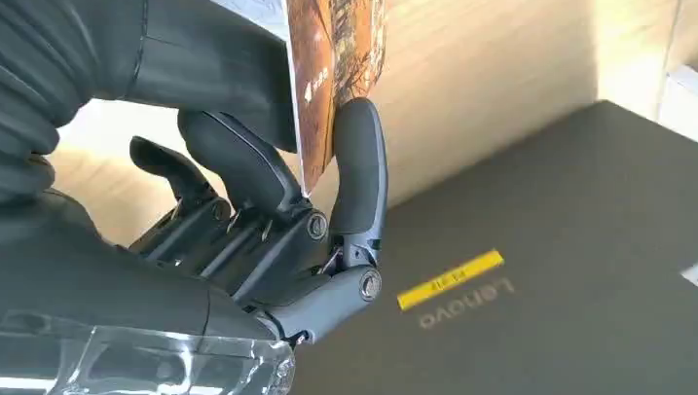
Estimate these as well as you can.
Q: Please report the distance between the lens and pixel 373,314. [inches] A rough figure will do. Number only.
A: 11
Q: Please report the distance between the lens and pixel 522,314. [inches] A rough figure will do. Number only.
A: 9
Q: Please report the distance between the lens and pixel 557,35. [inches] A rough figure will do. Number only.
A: 12
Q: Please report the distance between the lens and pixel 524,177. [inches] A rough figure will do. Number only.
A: 13
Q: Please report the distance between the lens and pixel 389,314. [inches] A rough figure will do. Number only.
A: 11
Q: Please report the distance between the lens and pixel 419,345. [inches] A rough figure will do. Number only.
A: 10
